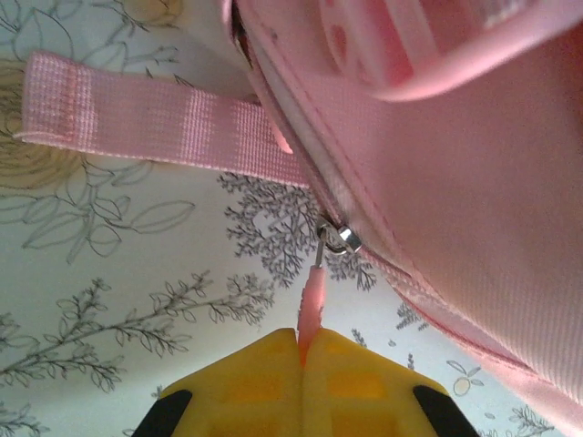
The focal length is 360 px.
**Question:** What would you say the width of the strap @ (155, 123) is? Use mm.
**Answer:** Just about 27 mm.

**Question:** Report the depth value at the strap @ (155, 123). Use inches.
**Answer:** Depth: 4.5 in.

